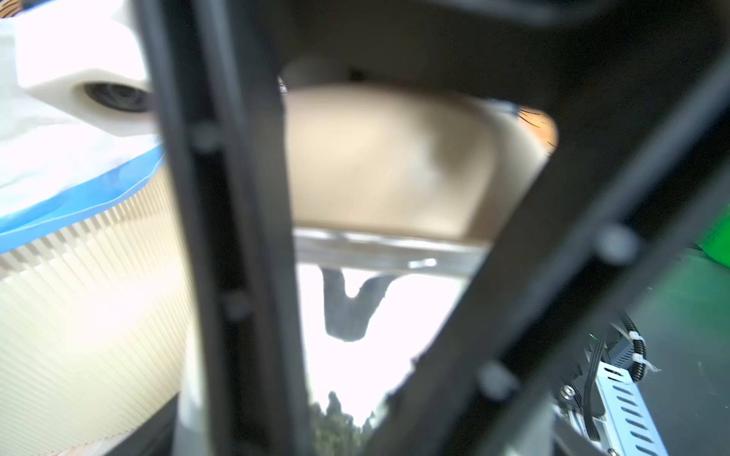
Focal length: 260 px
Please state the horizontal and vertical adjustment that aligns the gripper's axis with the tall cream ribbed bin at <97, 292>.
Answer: 6.9 inches left and 1.2 inches down
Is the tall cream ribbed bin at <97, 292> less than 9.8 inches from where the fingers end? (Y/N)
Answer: Y
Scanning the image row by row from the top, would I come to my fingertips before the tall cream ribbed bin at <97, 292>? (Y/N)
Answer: N
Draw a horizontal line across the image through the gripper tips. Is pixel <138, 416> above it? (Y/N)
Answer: N
